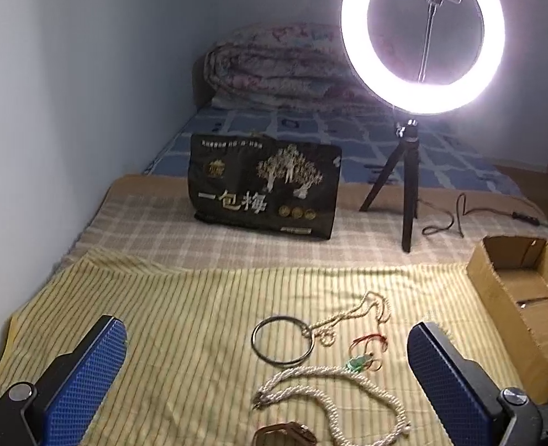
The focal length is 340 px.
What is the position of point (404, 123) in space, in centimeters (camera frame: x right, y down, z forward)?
(19.9, -15.0, 47.7)

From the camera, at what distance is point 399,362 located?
341 millimetres

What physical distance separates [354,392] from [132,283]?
310mm

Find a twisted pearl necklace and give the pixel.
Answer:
(340, 406)

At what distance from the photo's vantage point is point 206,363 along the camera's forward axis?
338mm

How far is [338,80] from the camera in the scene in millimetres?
1145

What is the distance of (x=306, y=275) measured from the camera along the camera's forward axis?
460 millimetres

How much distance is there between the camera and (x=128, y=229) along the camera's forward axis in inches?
20.97

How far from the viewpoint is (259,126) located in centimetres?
103.8

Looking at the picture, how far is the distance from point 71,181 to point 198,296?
290 millimetres

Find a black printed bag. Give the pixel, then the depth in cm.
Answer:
(263, 193), 51.8 cm

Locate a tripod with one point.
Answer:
(423, 36)

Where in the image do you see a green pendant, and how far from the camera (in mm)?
(356,364), 341 mm

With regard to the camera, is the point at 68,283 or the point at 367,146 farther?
the point at 367,146

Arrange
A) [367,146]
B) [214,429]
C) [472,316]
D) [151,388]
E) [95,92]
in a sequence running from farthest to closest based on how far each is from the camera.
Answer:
[367,146] → [95,92] → [472,316] → [151,388] → [214,429]

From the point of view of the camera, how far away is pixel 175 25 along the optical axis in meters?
0.876

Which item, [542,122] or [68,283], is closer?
[68,283]

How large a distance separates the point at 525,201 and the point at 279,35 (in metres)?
0.936

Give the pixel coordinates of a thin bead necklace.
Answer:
[365,310]

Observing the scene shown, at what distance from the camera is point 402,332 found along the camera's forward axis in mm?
379

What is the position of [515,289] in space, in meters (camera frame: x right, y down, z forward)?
(0.372, 0.101, 0.422)

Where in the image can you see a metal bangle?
(282, 346)

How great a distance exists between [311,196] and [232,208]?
0.125m
